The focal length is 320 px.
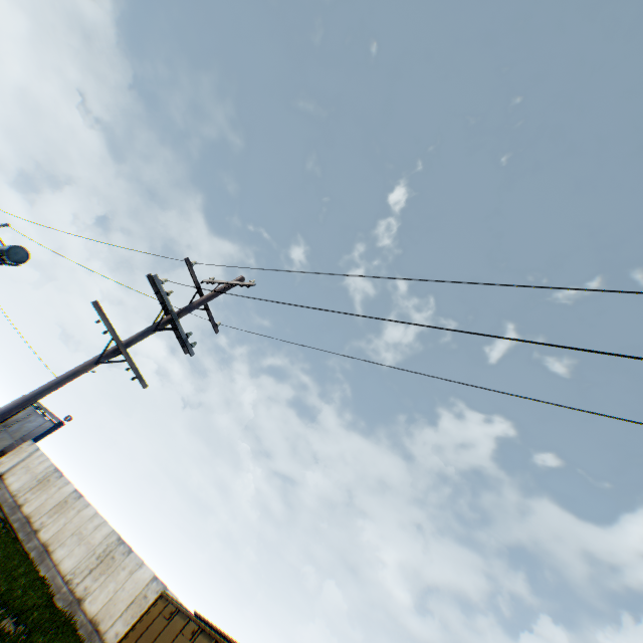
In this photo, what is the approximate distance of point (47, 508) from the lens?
22.4 m

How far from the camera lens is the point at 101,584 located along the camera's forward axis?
56.7 feet

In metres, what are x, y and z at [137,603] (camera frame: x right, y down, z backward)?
(-9.26, 14.15, -16.14)

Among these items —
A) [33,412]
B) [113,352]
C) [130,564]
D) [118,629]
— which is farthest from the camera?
[33,412]

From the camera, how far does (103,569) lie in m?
18.0

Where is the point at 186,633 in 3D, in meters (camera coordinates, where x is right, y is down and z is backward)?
(-3.83, 8.84, -9.11)

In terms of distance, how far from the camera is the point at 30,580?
1473 cm

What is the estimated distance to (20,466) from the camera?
1052 inches

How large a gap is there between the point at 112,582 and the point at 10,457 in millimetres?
19248

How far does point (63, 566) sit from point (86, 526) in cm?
219

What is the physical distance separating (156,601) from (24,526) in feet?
58.6

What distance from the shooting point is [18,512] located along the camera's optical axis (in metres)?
22.5

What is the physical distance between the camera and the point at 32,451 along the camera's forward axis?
28.1m

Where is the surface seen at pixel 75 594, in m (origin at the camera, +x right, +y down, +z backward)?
(-13.07, 14.52, -17.11)

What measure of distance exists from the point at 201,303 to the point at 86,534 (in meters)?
21.1

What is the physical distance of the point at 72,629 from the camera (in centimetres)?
1523

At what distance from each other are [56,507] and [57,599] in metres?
7.09

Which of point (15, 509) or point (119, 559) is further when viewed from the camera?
point (15, 509)

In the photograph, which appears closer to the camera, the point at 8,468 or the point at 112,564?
the point at 112,564

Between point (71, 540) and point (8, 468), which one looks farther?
point (8, 468)

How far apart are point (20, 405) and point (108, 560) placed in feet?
60.8

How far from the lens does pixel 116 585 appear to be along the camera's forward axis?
1709cm

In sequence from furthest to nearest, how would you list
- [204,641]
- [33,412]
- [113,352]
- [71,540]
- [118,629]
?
[33,412], [71,540], [118,629], [204,641], [113,352]
